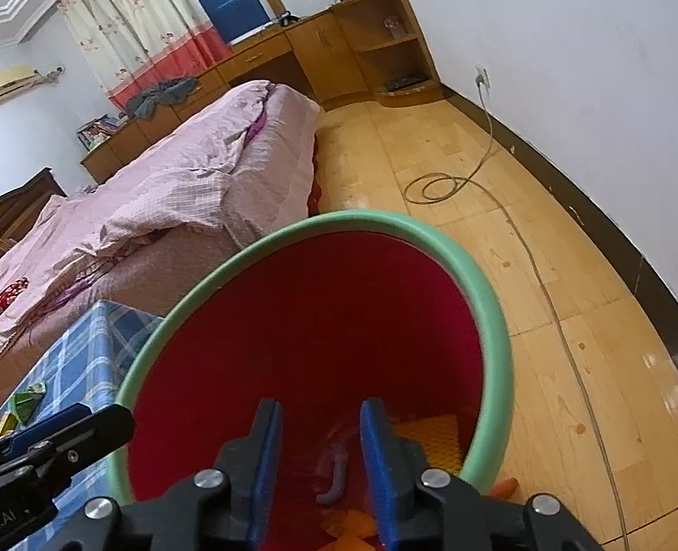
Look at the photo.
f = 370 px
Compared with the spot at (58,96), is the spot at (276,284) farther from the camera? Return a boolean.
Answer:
false
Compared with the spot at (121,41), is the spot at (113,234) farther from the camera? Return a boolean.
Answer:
false
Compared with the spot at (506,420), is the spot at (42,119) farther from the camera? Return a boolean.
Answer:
true
